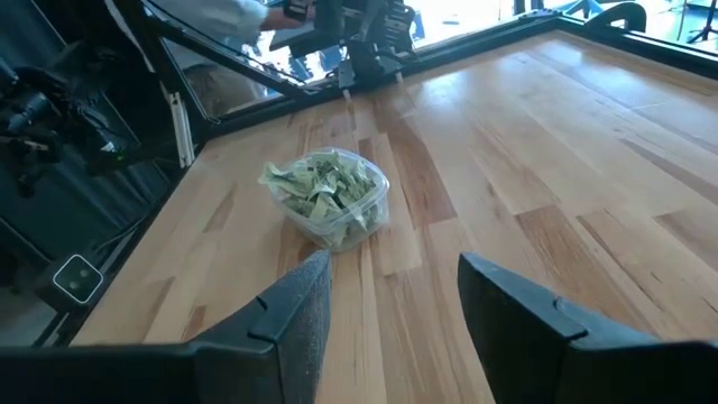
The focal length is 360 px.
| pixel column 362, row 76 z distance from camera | 70.7 cm |
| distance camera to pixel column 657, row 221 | 27.3 cm |
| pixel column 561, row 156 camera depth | 37.1 cm |
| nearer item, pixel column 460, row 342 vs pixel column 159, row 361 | pixel column 159, row 361 |
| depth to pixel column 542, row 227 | 30.3 cm |
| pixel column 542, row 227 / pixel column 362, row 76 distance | 50.7 cm |
